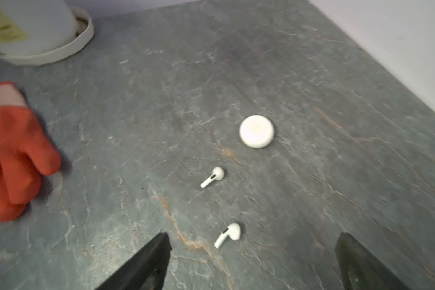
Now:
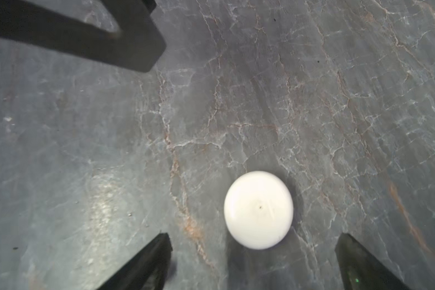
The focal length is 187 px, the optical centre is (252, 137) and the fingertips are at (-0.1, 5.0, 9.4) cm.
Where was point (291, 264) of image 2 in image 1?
[280, 152]
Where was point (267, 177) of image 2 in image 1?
[255, 116]
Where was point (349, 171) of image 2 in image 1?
[294, 108]
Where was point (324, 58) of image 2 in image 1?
[265, 64]
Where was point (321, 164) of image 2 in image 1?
[280, 109]
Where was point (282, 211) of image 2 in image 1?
[267, 126]
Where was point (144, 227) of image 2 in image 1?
[204, 160]
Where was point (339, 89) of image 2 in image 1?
[278, 75]
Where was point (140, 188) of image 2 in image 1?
[195, 145]
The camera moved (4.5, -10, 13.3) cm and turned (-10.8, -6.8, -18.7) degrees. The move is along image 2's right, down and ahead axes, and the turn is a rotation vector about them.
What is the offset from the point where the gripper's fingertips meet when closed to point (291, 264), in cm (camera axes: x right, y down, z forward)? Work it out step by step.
In image 1: (280, 152)
Lens distortion: small
Without the rotation = (280, 152) rotated by (10.8, 6.8, 18.7) degrees = (302, 129)
Shift in y = 129 - 264 = -135 px
Pixels from centre = 129 - 137 = -8 px
Depth = (focal length * move down - pixels from centre * move ahead) / shift = (187 * (-10) - (-8) * 13.3) / (-135) = (-1870 - (-106.4)) / (-135) = -1763.6 / (-135) = 13.1 cm
Right of the camera ≈ 2.7 cm
Down from the camera ≈ 8.4 cm
Offset = (right, down, depth) - fingertips = (2.7, 8.4, 13.1) - (-0.1, 5.0, 9.4) = (2.8, 3.4, 3.7) cm
Is that point where the fingertips would close? no
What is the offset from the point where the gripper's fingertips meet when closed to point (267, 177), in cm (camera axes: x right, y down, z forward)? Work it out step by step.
In image 1: (255, 116)
Lens distortion: small
Without the rotation = (255, 116) rotated by (10.8, 6.8, 18.7) degrees = (290, 85)
Shift in y = 85 - 177 = -92 px
Pixels from centre = 85 - 137 = -52 px
Depth = (focal length * move down - pixels from centre * move ahead) / shift = (187 * (-10) - (-52) * 13.3) / (-92) = (-1870 - (-691.6)) / (-92) = -1178.4 / (-92) = 12.8 cm
Right of the camera = (x - centre x) * depth / focal length = (267 - 252) * 12.8 / 187 = 1.0 cm
Down from the camera = (y - centre y) * depth / focal length = (177 - 137) * 12.8 / 187 = 2.7 cm
Offset = (right, down, depth) - fingertips = (1.0, 2.7, 12.8) - (-0.1, 5.0, 9.4) = (1.1, -2.3, 3.4) cm
Is that point where the fingertips would close? no
